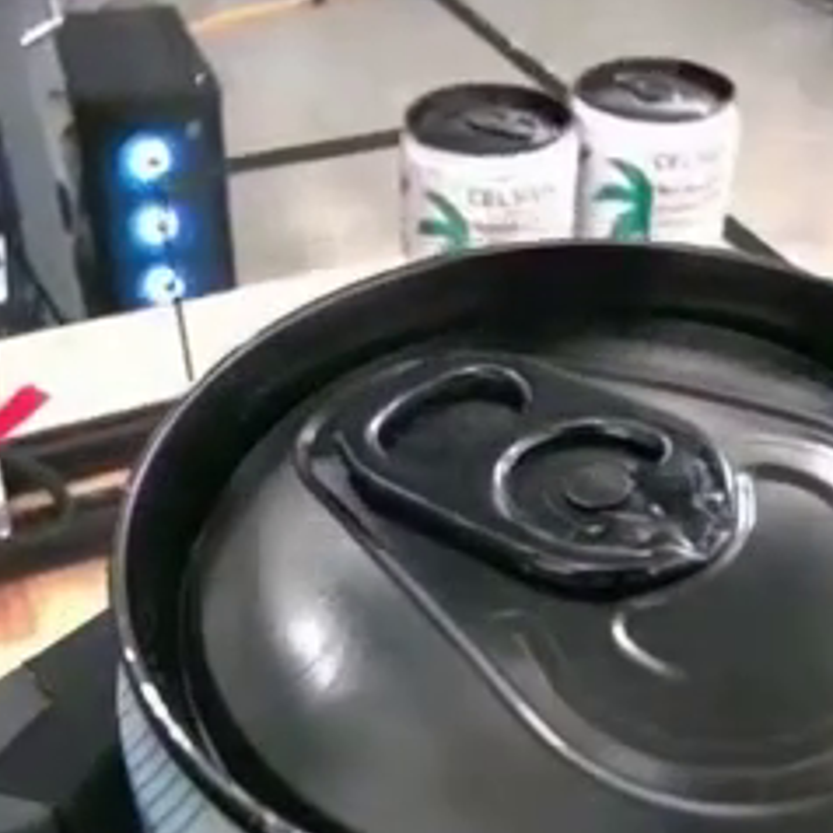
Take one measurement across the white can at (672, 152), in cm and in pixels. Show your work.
Physical span ≈ 5.1 cm
Endpoints: (586, 152), (736, 152)
Apparent span = 736 - 586 = 150 px
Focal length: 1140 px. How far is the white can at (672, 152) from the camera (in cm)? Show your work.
Depth = focal length * physical span / apparent span = 1140 * 5.1 / 150 = 38.8 cm
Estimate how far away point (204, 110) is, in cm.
182.8
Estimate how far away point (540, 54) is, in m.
3.24
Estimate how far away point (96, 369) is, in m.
0.60
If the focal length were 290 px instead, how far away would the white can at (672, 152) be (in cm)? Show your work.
Depth = focal length * physical span / apparent span = 290 * 5.1 / 150 = 9.9 cm
